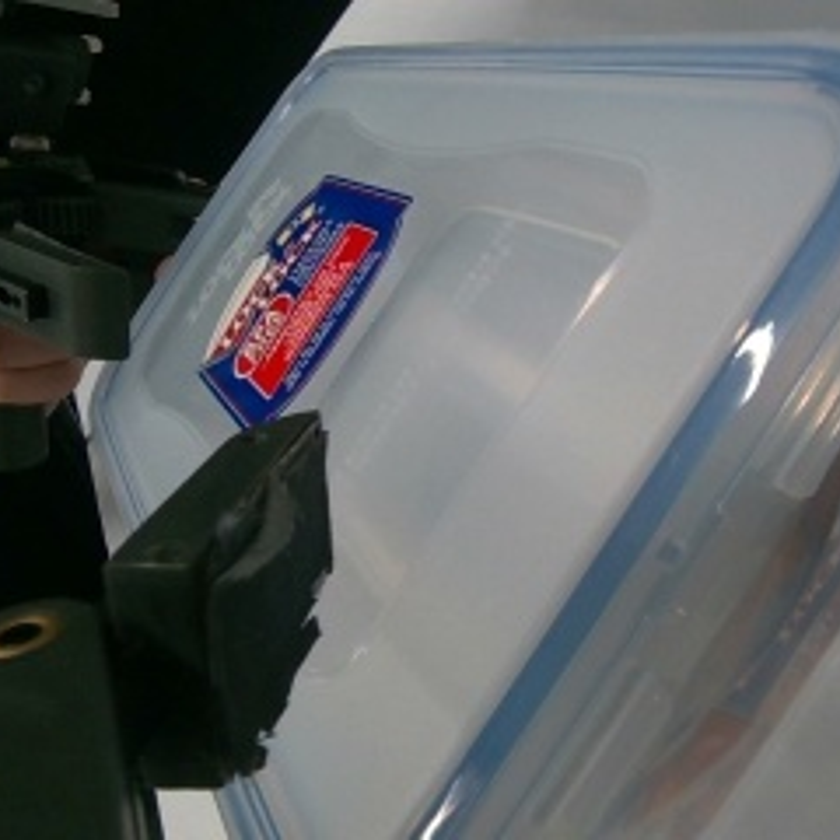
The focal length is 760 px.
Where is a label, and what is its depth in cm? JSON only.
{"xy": [309, 278], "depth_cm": 15.3}
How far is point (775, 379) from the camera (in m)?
0.080
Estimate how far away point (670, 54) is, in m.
0.114
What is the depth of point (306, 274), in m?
0.156
